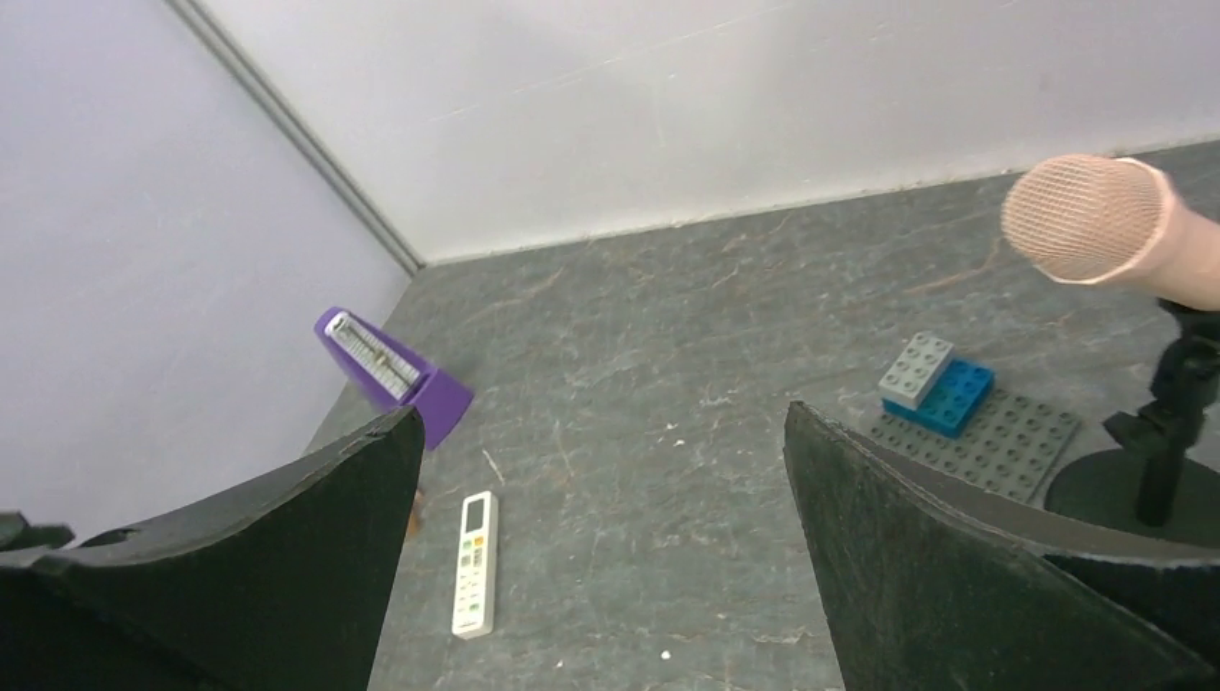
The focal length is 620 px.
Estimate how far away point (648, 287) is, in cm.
81.7
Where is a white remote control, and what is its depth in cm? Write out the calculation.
Pixel: (481, 510)
Edges: (471, 639), (481, 492)
Size in the image = √((481 - 471)² + (639 - 492)²) = 147 px
Actual size ≈ 15.7 cm
Distance = focal length × actual size / size in the image = 620 × 15.7 / 147 = 66.2 cm
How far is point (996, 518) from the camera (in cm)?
7.9
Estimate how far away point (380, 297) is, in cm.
111.1
